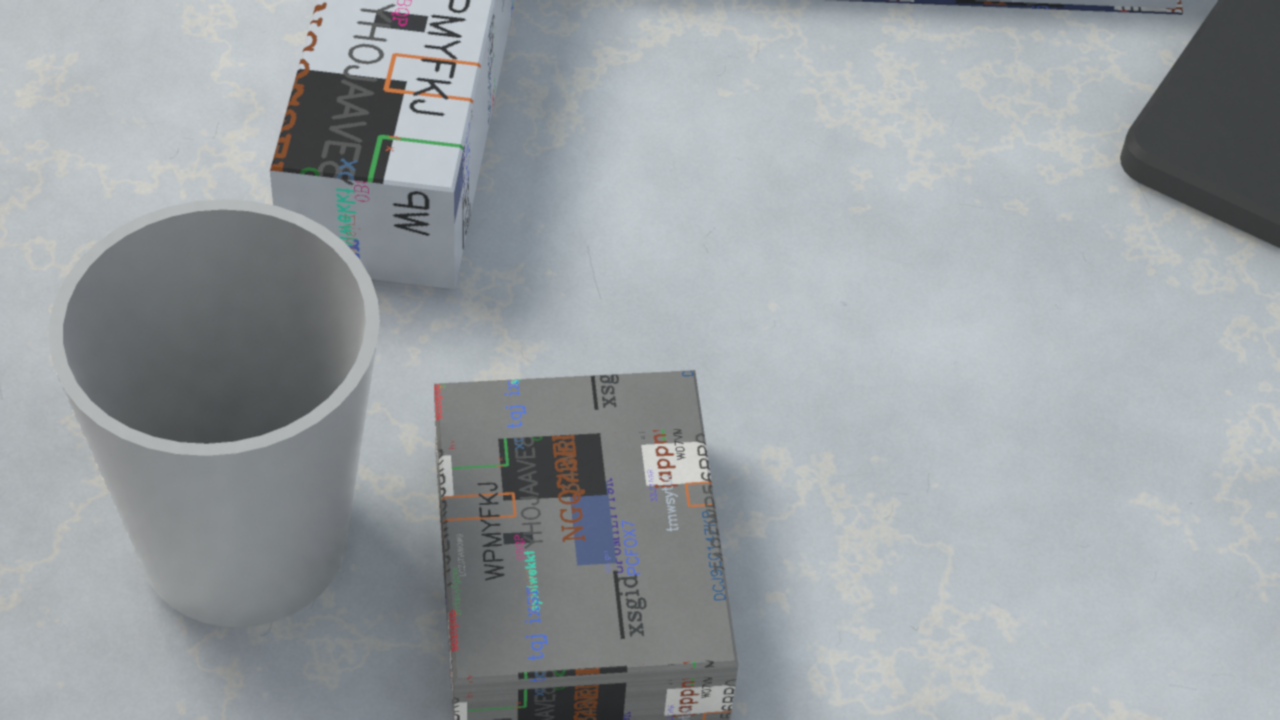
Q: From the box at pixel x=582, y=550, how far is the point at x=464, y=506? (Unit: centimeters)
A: 2.9 cm.
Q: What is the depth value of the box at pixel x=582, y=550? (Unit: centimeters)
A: 57.9 cm.
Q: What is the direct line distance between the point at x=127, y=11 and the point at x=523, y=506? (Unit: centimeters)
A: 21.9 cm.
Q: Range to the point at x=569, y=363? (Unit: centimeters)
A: 64.8 cm.
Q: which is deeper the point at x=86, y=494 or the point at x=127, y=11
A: The point at x=127, y=11.
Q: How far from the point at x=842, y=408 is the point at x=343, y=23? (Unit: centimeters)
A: 16.3 cm.
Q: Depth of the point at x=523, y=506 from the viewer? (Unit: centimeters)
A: 58.6 cm.
